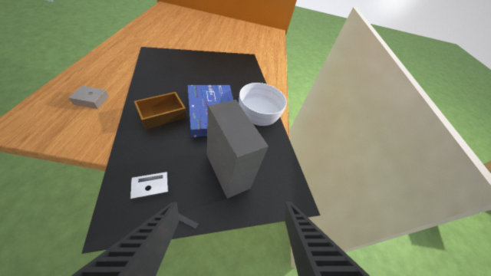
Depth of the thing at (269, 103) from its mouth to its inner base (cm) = 5.1
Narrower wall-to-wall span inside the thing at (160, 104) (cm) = 6.2
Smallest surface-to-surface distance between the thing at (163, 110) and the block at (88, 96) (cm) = 9.2
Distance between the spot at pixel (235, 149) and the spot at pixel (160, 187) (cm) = 19.4
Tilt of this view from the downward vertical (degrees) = 40
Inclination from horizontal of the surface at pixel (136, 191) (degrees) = 0
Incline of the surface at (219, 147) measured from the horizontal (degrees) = 90
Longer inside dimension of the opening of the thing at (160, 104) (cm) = 9.6
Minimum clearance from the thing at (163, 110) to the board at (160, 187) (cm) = 13.4
